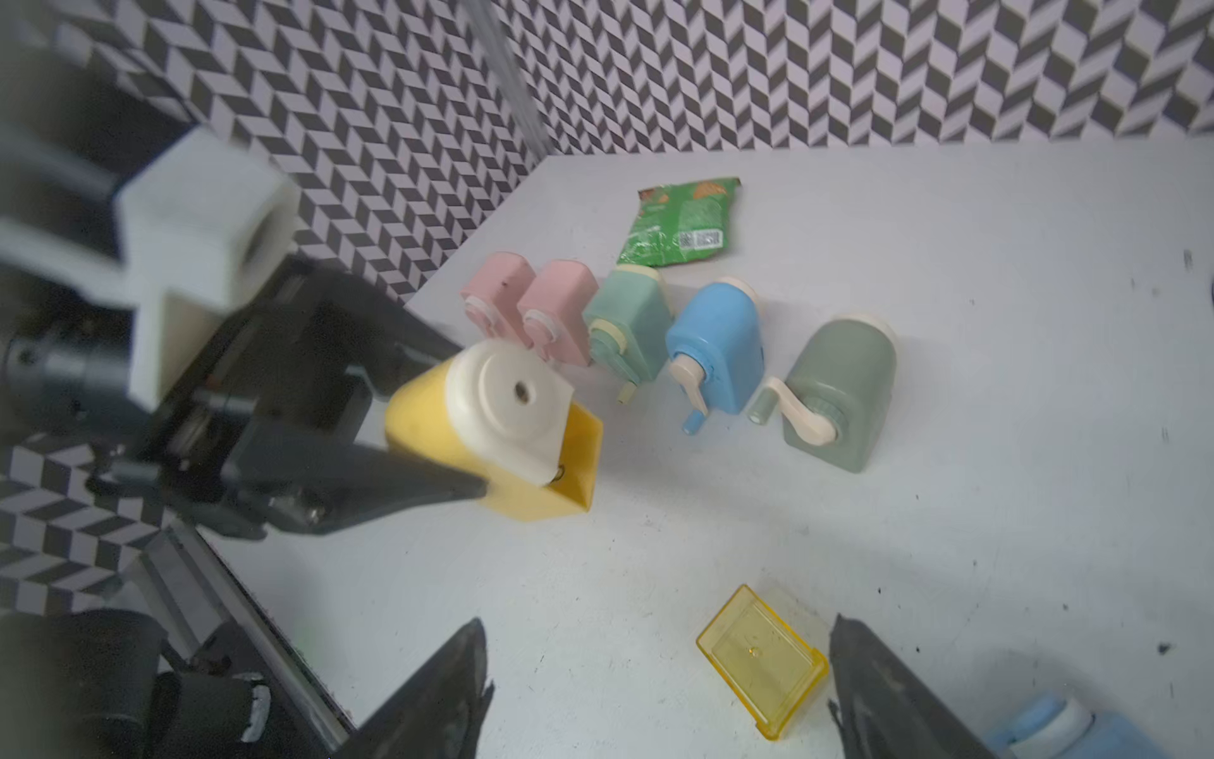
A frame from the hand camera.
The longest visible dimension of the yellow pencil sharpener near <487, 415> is 9.1 centimeters.
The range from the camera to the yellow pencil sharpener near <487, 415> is 16.1 centimeters.
